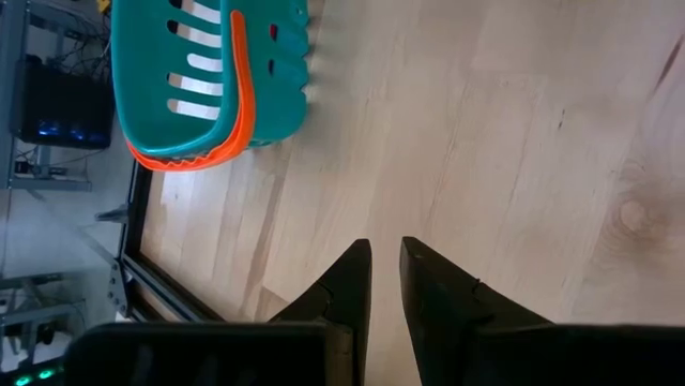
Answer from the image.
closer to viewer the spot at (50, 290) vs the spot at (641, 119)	The spot at (641, 119)
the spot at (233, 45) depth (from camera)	21.1 cm
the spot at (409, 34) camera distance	25.2 cm
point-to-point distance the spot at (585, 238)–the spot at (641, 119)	6.7 cm
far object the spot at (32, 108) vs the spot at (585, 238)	The spot at (32, 108)
